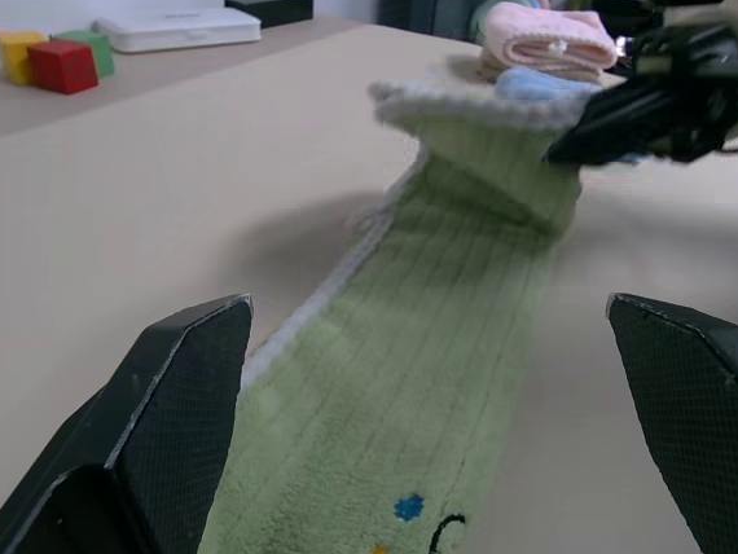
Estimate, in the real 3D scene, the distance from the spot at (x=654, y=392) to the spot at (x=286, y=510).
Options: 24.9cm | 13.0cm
13.0cm

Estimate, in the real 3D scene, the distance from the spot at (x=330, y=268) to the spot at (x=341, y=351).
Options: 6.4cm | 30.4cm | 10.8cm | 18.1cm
6.4cm

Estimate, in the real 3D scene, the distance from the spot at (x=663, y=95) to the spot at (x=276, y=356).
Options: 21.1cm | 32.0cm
21.1cm

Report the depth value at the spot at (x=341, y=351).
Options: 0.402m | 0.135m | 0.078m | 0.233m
0.233m

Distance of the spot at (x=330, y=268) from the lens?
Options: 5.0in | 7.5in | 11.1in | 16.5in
11.1in

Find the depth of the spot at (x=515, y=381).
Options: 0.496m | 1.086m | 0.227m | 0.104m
0.227m

